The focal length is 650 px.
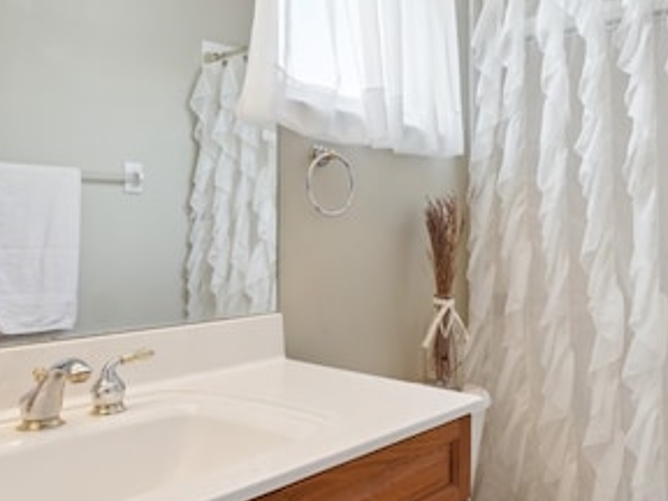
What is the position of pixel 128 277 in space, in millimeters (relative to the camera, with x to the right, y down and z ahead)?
(-365, 51, 1267)

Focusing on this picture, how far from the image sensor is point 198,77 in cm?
135

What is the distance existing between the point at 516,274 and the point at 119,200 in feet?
3.47

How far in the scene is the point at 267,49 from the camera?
1.32 metres

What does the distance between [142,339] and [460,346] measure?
0.89 metres

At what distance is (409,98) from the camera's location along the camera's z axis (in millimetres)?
1538

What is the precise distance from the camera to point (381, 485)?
0.96 metres

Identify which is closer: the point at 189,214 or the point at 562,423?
the point at 189,214

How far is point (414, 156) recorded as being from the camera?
1.76 meters

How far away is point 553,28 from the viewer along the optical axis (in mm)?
1743

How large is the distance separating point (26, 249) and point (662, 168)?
1.47 meters

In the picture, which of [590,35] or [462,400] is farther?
[590,35]

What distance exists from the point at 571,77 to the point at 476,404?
1.08 meters

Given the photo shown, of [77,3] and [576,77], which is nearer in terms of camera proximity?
[77,3]

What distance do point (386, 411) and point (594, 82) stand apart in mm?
1103

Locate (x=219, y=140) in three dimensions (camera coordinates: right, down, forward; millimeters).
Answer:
(-220, -221, 1377)

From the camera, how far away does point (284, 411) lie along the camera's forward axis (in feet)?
3.56

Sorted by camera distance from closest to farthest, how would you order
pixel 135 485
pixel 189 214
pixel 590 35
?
pixel 135 485 < pixel 189 214 < pixel 590 35

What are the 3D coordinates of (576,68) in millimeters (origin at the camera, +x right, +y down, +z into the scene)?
(686, -512, 1757)

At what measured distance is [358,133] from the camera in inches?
57.0

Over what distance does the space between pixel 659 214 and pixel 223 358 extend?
1142 millimetres

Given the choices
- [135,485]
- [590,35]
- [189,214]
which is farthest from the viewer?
[590,35]

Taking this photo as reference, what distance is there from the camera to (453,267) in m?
1.77
